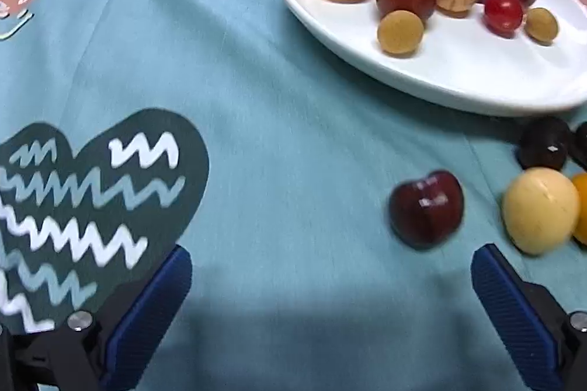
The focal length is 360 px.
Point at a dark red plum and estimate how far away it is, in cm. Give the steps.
Position in the image: (426, 207)
Edges: (415, 179), (440, 244)
Size in the image = sqrt((440 - 415)^2 + (244 - 179)^2) = 70 px
True size: about 2.8 cm
Depth = focal length * true size / size in the image = 360 * 2.8 / 70 = 14.4 cm
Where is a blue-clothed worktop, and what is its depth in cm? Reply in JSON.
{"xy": [273, 102], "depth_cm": 18.6}
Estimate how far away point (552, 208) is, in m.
0.125
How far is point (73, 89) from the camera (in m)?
0.183
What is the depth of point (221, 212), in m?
0.147
